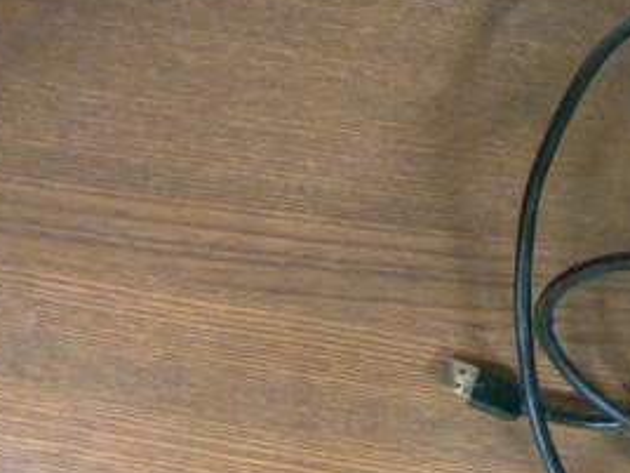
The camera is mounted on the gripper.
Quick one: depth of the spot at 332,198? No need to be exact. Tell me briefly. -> From where the picture was taken, the spot at 332,198 is about 301mm away.
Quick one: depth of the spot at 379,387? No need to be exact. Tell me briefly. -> From where the picture was taken, the spot at 379,387 is about 287mm away.
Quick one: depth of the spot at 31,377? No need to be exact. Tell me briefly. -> From where the picture was taken, the spot at 31,377 is about 294mm away.
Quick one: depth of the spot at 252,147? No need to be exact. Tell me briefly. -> From where the picture was taken, the spot at 252,147 is about 306mm away.
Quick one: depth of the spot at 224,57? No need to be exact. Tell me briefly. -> From where the picture was taken, the spot at 224,57 is about 312mm away.
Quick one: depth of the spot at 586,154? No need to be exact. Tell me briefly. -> From where the picture was taken, the spot at 586,154 is about 299mm away.
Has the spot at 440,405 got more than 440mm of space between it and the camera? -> no
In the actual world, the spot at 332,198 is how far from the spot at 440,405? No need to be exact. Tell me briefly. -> From the spot at 332,198 to the spot at 440,405 it is 90mm.
